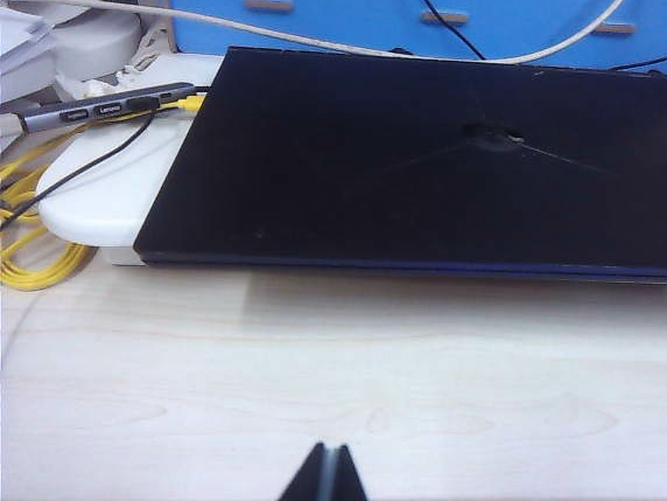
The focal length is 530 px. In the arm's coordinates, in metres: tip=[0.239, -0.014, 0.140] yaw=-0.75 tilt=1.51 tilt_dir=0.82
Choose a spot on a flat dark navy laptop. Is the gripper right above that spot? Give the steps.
Flat dark navy laptop: at (443, 169)
Going straight down, the gripper lands: below the picture
Gap right in the picture ≈ 0.042 m
Gap up in the picture ≈ 0.207 m
Picture right, in the arm's axes = (cos(yaw), sin(yaw)) = (cos(-0.75), sin(-0.75)) = (0.732, -0.682)
Picture up, in the arm's axes = (-sin(yaw), cos(yaw)) = (0.682, 0.732)
Move = gap right · picture right + gap up · picture up = 0.042 · (0.732, -0.682) + 0.207 · (0.682, 0.732) = (0.172, 0.123) m
Goal = tip + move = (0.239, -0.014) + (0.172, 0.123) = (0.411, 0.109) m
Length of the move = √(0.172² + 0.123²) = 0.211 m
Lined up (within 0.02 m)? 0.211 ≥ 0.02, so no
